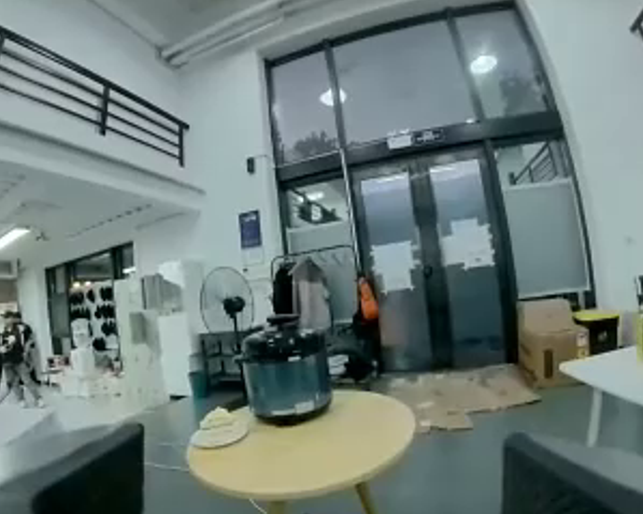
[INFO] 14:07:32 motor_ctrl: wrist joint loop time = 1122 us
1. Depth reading at the pressure cooker at <287, 373>? Answer in a sentence.
From where the picture was taken, the pressure cooker at <287, 373> is about 0.81 meters away.
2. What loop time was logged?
1122 us
3. Give me the depth of the spot at <555, 147>. Answer in a sentence.
From the viewpoint of this photo, the spot at <555, 147> is 3.24 meters away.
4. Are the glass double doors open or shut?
Shut
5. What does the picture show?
A tall, white-walled room with a round wooden table holding a dark electric cooker and a small plate, with glass double doors, a standing fan and a clothes rack behind.
6. Tell me how far into the scene the spot at <478, 478> sits, measured from the camera. Answer in a sentence.
Looking through the camera, the spot at <478, 478> is about 1.34 meters away.
